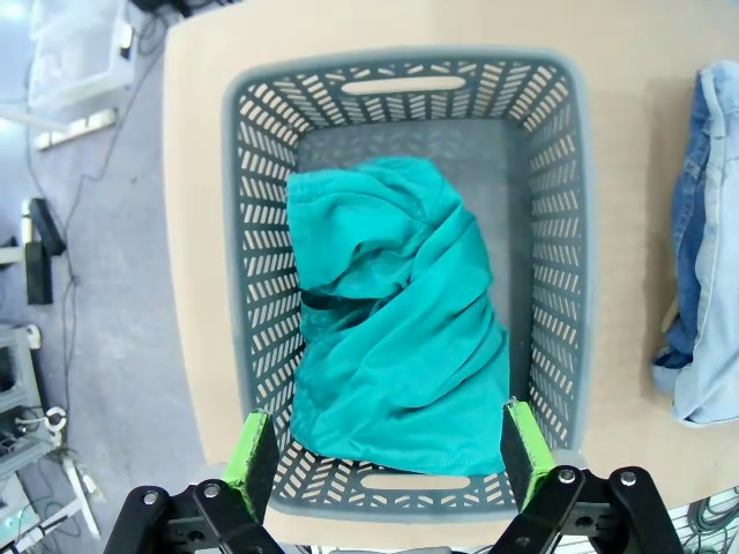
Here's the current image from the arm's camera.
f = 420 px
the soft teal-green long shirt @ (398, 335) depth (from camera):
27.8 cm.
farther item, pixel (165, 297) vs pixel (583, 314):
Pixel (165, 297).
pixel (165, 297) ↔ the soft teal-green long shirt @ (398, 335) distance:
124.8 cm.
nearer of pixel (718, 184) and pixel (508, 304):
Pixel (718, 184).
